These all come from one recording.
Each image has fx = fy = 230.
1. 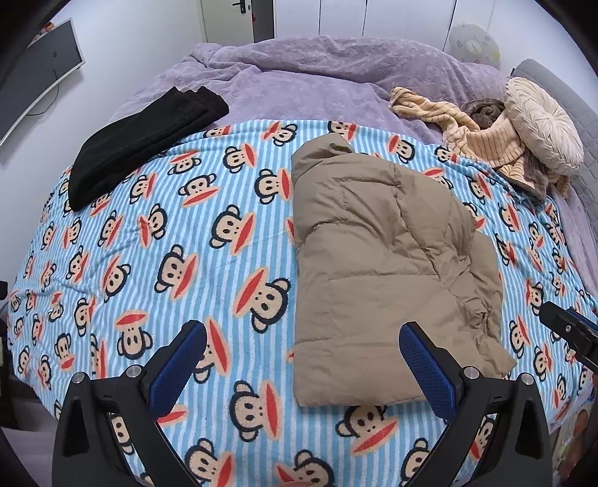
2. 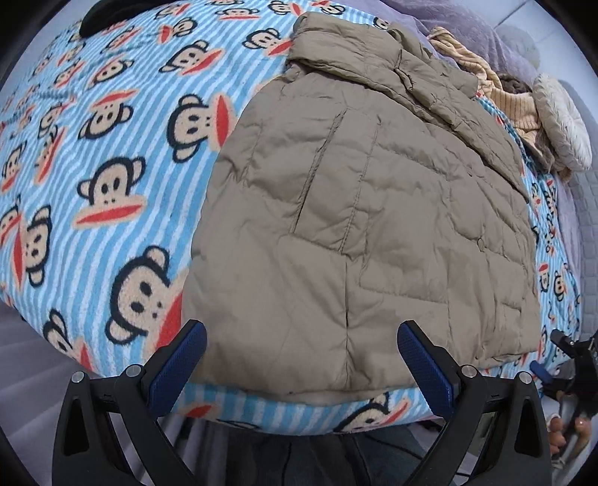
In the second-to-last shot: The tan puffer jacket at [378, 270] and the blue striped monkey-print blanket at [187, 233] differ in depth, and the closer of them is the tan puffer jacket.
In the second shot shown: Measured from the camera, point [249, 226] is 15.1 centimetres away.
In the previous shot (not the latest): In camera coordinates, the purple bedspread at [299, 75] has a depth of 66.0 centimetres.
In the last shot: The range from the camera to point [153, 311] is 13.5 centimetres.
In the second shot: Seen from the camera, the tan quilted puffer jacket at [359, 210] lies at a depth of 16.5 centimetres.
